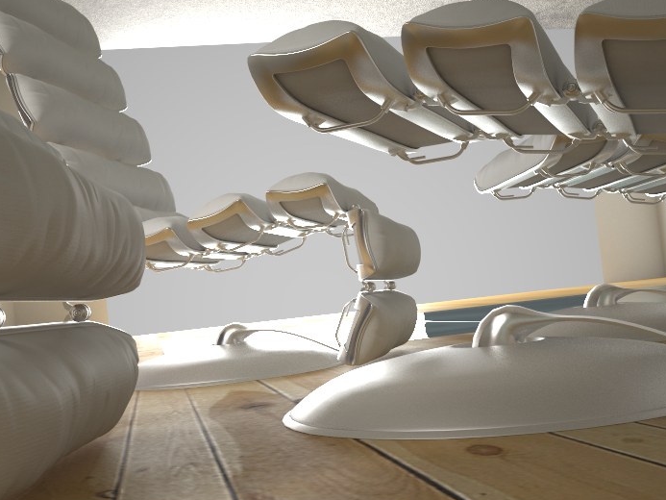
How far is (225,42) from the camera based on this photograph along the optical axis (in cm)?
745

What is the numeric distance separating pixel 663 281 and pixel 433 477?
625 centimetres

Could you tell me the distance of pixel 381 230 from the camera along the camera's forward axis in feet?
5.17

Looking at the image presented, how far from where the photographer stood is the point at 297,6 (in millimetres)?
6740

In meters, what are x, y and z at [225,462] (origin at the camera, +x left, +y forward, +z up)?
(0.10, 0.79, -0.20)

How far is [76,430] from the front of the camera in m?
0.75

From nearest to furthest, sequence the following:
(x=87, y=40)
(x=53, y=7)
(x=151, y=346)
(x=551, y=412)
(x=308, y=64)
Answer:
1. (x=551, y=412)
2. (x=308, y=64)
3. (x=53, y=7)
4. (x=87, y=40)
5. (x=151, y=346)

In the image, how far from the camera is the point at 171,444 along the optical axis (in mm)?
936

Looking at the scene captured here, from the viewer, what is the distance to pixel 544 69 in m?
0.81

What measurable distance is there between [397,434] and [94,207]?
0.36 m

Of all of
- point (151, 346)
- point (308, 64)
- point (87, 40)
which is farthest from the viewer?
point (151, 346)

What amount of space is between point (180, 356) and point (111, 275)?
925mm

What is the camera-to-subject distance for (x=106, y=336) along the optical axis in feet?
3.19

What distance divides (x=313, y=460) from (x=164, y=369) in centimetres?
101

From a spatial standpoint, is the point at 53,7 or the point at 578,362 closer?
the point at 578,362

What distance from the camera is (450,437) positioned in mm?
794

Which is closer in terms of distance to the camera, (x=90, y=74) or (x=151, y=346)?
(x=90, y=74)

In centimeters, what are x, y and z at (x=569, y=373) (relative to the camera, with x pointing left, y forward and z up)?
(-24, 85, -12)

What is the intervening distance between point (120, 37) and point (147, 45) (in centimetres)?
32

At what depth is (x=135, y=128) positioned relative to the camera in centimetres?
214

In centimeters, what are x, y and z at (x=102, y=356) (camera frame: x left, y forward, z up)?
(24, 87, -11)

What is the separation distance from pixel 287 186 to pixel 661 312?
2.50ft
